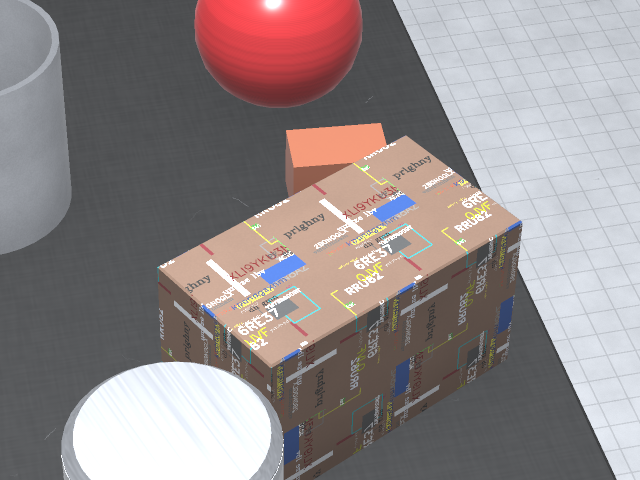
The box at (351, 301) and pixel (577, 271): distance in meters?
1.313
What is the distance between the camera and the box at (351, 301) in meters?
0.774
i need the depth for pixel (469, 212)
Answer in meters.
0.813
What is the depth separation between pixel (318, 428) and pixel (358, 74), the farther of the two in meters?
0.215
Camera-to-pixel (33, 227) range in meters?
0.906
